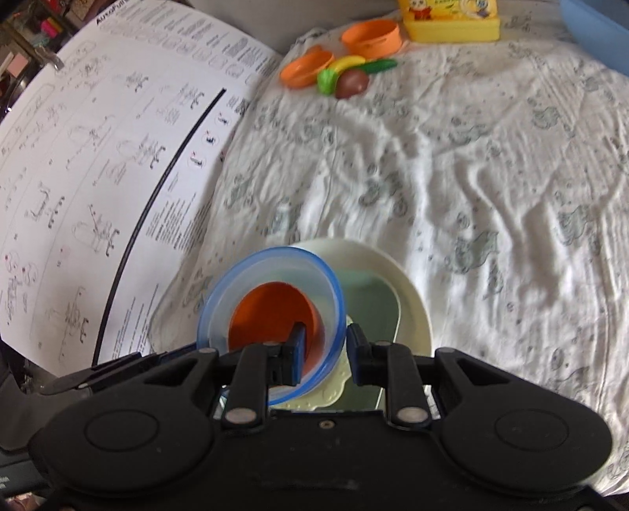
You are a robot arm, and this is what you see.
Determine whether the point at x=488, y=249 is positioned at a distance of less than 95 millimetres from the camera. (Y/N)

N.

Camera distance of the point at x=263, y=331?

About 162 millimetres.

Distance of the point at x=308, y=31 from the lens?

About 499 millimetres.

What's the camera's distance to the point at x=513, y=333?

About 173 millimetres.

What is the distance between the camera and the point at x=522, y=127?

About 227 millimetres.

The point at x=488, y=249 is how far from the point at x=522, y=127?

About 150 millimetres.

